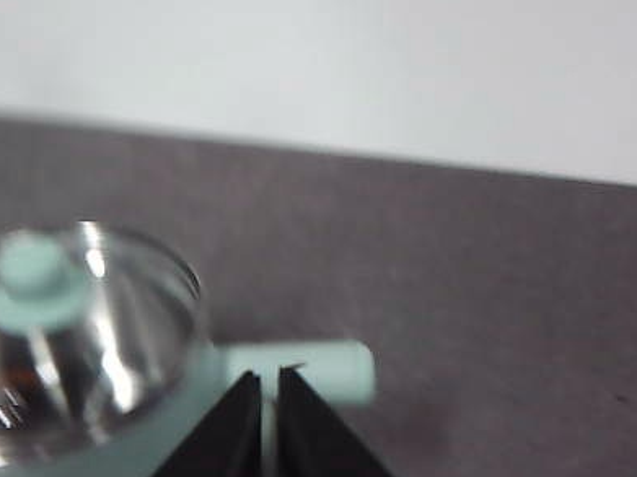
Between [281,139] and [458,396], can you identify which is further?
[281,139]

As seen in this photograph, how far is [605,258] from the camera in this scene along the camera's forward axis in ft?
2.116

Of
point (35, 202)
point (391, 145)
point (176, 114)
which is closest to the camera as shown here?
point (35, 202)

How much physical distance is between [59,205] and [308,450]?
68.2 centimetres

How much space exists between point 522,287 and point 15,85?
25.92 inches

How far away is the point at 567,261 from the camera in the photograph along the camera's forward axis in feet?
2.104

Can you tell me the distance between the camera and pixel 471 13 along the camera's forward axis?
69.9 centimetres

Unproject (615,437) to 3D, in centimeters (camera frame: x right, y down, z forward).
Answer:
(18.8, 12.7, 48.9)

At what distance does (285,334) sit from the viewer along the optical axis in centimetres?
56.7

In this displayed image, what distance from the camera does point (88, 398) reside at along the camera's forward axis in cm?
37.0

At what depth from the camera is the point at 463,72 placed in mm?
731

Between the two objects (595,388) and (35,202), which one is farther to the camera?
(35,202)

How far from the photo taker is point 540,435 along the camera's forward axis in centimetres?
49.0

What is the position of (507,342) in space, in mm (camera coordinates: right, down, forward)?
(139, 77, 560)

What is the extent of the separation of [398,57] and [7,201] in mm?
424

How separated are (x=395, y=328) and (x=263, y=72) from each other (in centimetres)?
35.6

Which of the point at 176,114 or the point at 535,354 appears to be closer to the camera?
the point at 535,354

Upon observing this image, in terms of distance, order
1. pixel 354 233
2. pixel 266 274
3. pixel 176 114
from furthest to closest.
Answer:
pixel 176 114 → pixel 354 233 → pixel 266 274

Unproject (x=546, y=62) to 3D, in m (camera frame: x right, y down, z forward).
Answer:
(0.212, -0.165, 0.703)

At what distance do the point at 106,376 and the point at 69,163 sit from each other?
474 mm

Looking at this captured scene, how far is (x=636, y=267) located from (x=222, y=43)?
1.524ft

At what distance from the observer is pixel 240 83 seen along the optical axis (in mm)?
812

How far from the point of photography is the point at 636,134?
715 millimetres
